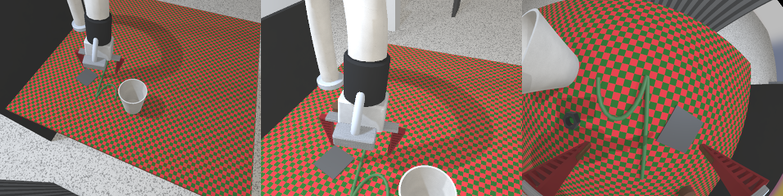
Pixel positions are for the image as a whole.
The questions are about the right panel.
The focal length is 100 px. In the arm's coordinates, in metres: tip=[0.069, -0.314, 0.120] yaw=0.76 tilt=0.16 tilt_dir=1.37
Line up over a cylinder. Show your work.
Cylinder: pixel (686, 193)
Spot straight below the gripper: (639, 127)
Offset right in the image ≈ 0.105 m
Offset up in the image ≈ -0.163 m
Image right, in the arm's axes = (cos(yaw), sin(yaw)) = (cos(0.76), sin(0.76)) = (0.725, 0.689)
Image up, in the arm's axes = (-sin(yaw), cos(yaw)) = (-0.689, 0.725)
Move = offset right × image right + offset up × image up = 0.105 × (0.725, 0.689) + (-0.163) × (-0.689, 0.725) = (0.188, -0.046) m
Goal = tip + move = (0.069, -0.314) + (0.188, -0.046) = (0.257, -0.360) m
Length of the move = √(0.188² + (-0.046)²) = 0.194 m
Lined up to begin with (within 0.02 m)? 0.194 ≥ 0.02, so no
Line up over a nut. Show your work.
Nut: pixel (568, 120)
Spot straight below the gripper: (639, 127)
Offset right in the image ≈ -0.119 m
Offset up in the image ≈ 0.007 m
Image right, in the arm's axes = (cos(yaw), sin(yaw)) = (cos(0.76), sin(0.76)) = (0.725, 0.689)
Image up, in the arm's axes = (-sin(yaw), cos(yaw)) = (-0.689, 0.725)
Move = offset right × image right + offset up × image up = -0.119 × (0.725, 0.689) + 0.007 × (-0.689, 0.725) = (-0.091, -0.077) m
Goal = tip + move = (0.069, -0.314) + (-0.091, -0.077) = (-0.022, -0.391) m
Length of the move = √((-0.091)² + (-0.077)²) = 0.119 m
Lined up to begin with (within 0.02 m)? 0.119 ≥ 0.02, so no
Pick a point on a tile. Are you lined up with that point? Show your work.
Tile: pixel (680, 130)
Spot straight below the gripper: (639, 127)
Offset right in the image ≈ 0.068 m
Offset up in the image ≈ -0.007 m
Image right, in the arm's axes = (cos(yaw), sin(yaw)) = (cos(0.76), sin(0.76)) = (0.725, 0.689)
Image up, in the arm's axes = (-sin(yaw), cos(yaw)) = (-0.689, 0.725)
Move = offset right × image right + offset up × image up = 0.068 × (0.725, 0.689) + (-0.007) × (-0.689, 0.725) = (0.054, 0.042) m
Goal = tip + move = (0.069, -0.314) + (0.054, 0.042) = (0.123, -0.272) m
Length of the move = √(0.054² + 0.042²) = 0.068 m
Lined up (within 0.02 m)? 0.068 ≥ 0.02, so no
